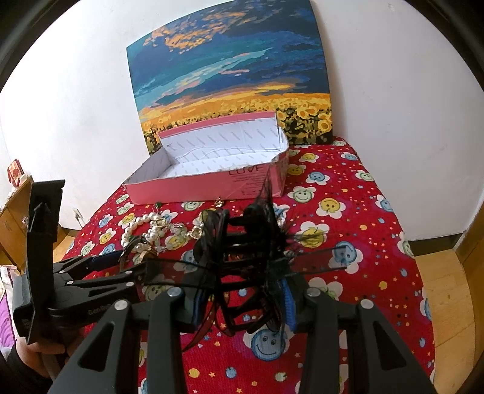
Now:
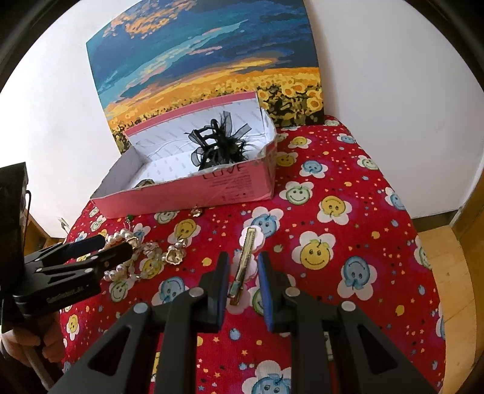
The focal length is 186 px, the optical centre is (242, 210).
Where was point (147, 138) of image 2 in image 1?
[178, 142]
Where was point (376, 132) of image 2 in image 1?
[380, 153]
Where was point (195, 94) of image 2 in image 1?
[224, 109]
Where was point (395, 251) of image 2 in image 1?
[380, 241]
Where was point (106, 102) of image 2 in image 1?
[141, 105]
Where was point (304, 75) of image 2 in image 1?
[317, 100]
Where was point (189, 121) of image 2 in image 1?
[217, 131]
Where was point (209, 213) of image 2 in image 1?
[229, 204]
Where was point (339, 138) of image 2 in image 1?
[343, 155]
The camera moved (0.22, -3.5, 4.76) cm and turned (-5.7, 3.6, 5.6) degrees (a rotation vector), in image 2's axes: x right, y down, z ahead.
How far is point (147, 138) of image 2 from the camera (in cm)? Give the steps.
Match in image 1: (178, 142)
Lens distortion: too large to triangulate
Depth ≈ 32.5 cm
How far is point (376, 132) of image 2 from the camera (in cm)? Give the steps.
Match in image 1: (380, 153)
Lens distortion: too large to triangulate
Depth ≈ 34.8 cm
